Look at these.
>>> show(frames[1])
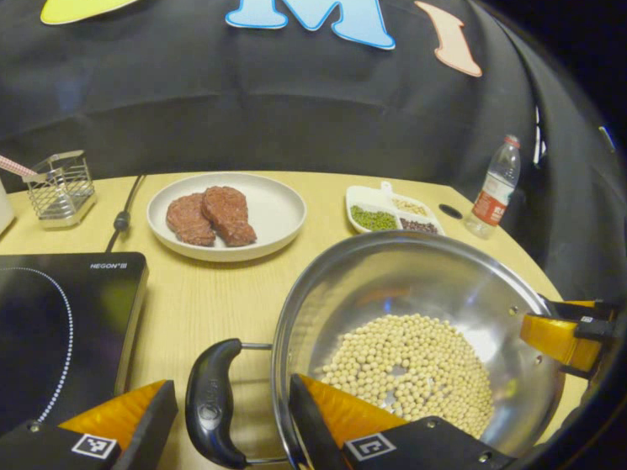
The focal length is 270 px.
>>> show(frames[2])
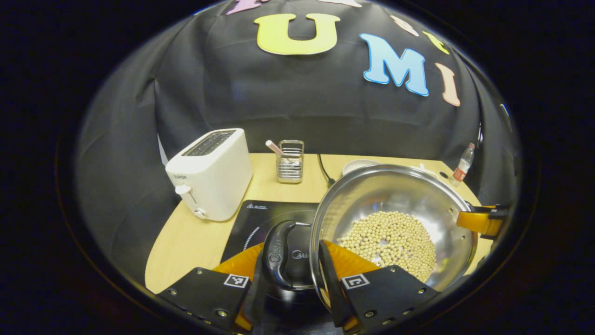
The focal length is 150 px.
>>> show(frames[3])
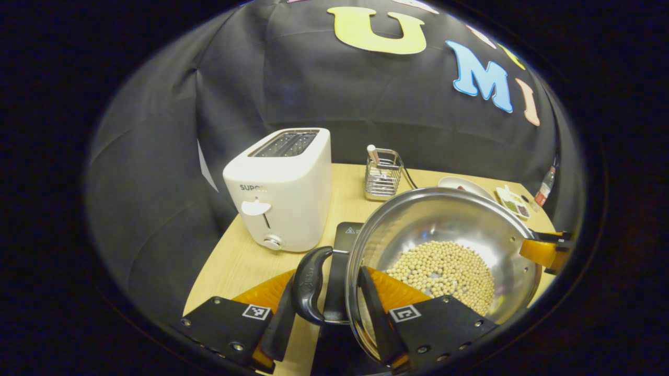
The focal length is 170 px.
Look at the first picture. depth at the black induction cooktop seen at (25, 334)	93 millimetres.
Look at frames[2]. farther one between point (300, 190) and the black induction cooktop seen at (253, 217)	Point (300, 190).
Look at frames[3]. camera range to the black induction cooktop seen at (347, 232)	259 millimetres.
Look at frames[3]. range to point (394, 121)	478 millimetres.
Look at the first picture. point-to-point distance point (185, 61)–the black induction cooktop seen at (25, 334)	537 millimetres.
